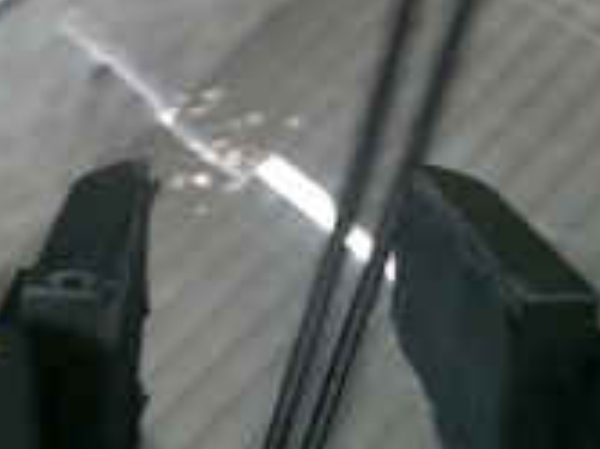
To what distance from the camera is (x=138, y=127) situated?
232 millimetres

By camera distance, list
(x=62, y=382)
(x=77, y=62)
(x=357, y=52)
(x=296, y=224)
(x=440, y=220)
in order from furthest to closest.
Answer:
(x=357, y=52)
(x=296, y=224)
(x=77, y=62)
(x=440, y=220)
(x=62, y=382)

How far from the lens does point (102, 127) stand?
220 mm

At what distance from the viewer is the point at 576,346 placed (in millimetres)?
75

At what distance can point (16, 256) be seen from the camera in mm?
223

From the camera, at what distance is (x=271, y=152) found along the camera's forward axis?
228 mm

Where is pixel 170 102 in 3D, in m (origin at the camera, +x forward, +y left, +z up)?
(0.236, 0.040, 0.038)

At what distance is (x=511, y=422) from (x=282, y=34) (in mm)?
186

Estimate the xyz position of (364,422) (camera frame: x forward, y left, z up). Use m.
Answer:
(0.195, -0.015, -0.047)

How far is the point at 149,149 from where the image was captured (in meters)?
0.233

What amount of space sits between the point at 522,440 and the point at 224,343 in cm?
13.6

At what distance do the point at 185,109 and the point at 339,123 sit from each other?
48 mm

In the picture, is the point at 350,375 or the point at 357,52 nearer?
the point at 350,375

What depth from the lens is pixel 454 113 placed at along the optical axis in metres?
0.227

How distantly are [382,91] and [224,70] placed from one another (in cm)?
4.9

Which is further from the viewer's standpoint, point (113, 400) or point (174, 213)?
point (174, 213)

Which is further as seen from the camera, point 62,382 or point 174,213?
point 174,213

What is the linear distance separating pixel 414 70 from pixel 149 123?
3.19 inches

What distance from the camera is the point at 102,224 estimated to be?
83 millimetres

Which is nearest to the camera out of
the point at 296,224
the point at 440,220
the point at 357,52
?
the point at 440,220

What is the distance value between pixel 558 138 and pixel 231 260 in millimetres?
94

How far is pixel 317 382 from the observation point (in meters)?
0.201

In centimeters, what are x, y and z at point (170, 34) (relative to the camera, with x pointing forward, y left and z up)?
(21.8, 3.7, 5.5)
